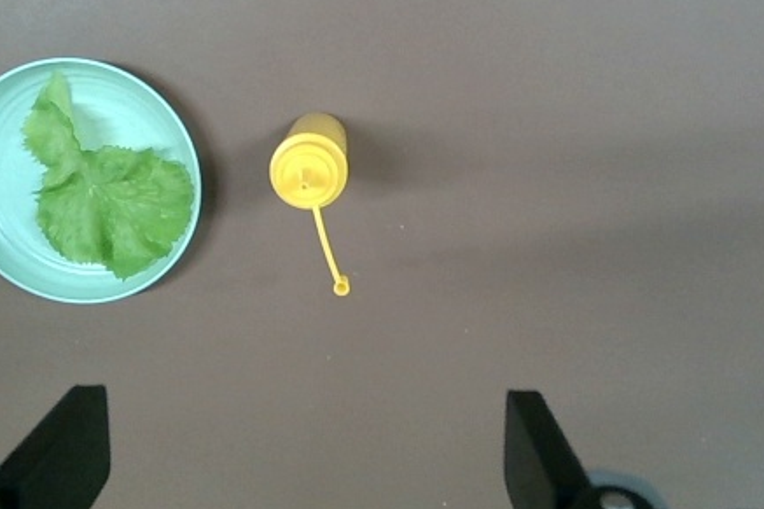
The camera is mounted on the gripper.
### Which side should I shove the plate at 118,111 from, right or left, so it slides out of the frame across the more distant side edge?
A) left
B) right
A

### Which way should the plate at 118,111 be pushed to move it toward the nearest side edge of the photo, right or left?
A) left
B) right
A

